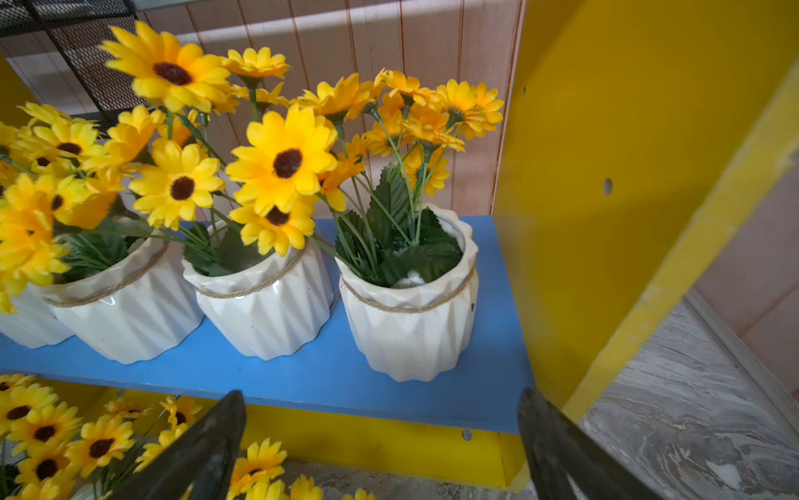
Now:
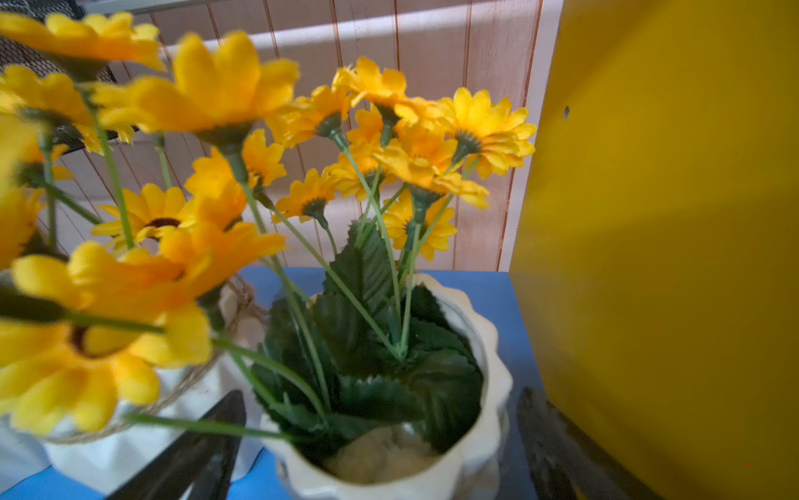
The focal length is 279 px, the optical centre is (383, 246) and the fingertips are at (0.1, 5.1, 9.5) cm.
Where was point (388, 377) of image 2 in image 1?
[411, 254]
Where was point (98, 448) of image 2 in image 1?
[243, 301]
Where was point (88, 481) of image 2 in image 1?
[233, 326]
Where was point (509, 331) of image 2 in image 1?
[490, 253]
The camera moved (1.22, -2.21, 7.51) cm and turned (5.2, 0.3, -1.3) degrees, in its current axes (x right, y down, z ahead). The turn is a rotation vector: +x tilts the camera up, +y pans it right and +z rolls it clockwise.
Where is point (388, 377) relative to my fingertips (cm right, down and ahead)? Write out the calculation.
Match in image 1: (411, 254)
Lens distortion: small
With the camera's turn undone = (411, 254) rotated by (-5.2, -0.3, 1.3) degrees = (409, 280)
Parallax in y = 280 - 377 = -97 px
Pixels from centre = 280 - 246 = 34 px
Depth = (focal length · move down - pixels from centre · move ahead) / parallax = (279 · (-2.21) - 34 · 7.51) / (-97) = (-616.59 - 255.34) / (-97) = -871.93 / (-97) = 9.0 cm
Right of the camera ≈ 0.2 cm
Down from the camera ≈ 3.9 cm
From the fingertips = (right, down, depth) - fingertips = (0.2, 3.9, 9.0) - (0.1, 5.1, 9.5) = (0.1, -1.2, -0.5) cm
Would closing now pinch that exact spot? maybe
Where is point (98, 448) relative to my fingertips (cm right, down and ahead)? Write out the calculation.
Match in image 1: (243, 301)
Lens distortion: small
With the camera's turn undone = (243, 301) rotated by (-5.2, -0.3, 1.3) degrees = (237, 325)
Parallax in x = 237 - 98 = 139 px
Pixels from centre = 237 - 383 = -146 px
Depth = (focal length · move right - pixels from centre · move ahead) / parallax = (279 · 1.22 - (-146) · 7.51) / 139 = (340.38 - (-1096.46)) / 139 = 1436.84 / 139 = 10.3 cm
Right of the camera ≈ -10.5 cm
Down from the camera ≈ 6.9 cm
From the fingertips = (right, down, depth) - fingertips = (-10.5, 6.9, 10.3) - (0.1, 5.1, 9.5) = (-10.6, 1.8, 0.8) cm
Would closing now pinch that exact spot? no
